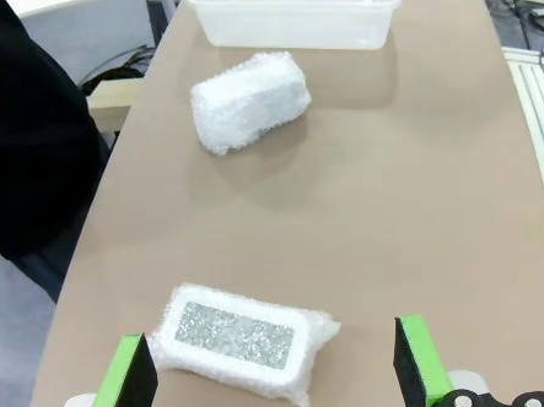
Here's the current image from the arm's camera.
depth to the spot at pixel (537,47):
189.2 cm.
estimated depth of the spot at pixel (32,265):
71.2 cm.
the spot at pixel (340,75) range from camera:
65.3 cm.
